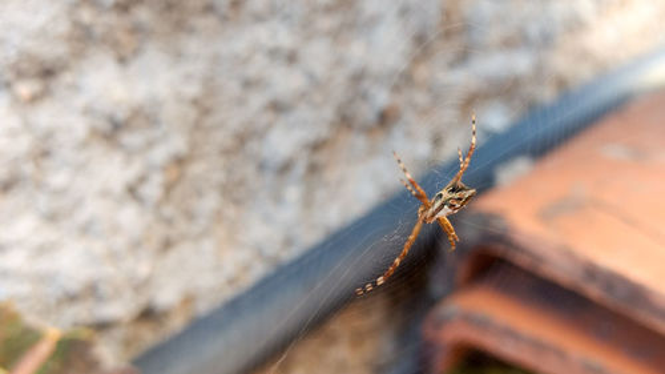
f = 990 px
Input: Where along the depth axis is the spider seen at 432,208, counting from the camera, in centimetres?
Output: 18.2
Input: Estimate the distance between the camera and point 194,221. Measure in centimetres.
Output: 19.9
Input: What is the direct line distance between the spider seen at 432,208 and point 607,171, in centimetres?
Output: 4.3
Input: Less than 10 centimetres between the lens and point 548,21? Reply YES or NO.
Output: NO
Input: Checking: how far is point 607,171 from my camera right now, in centimetres?
Output: 20.1
Input: Report the depth value at point 182,310. Measure in centimetres.
Output: 20.3
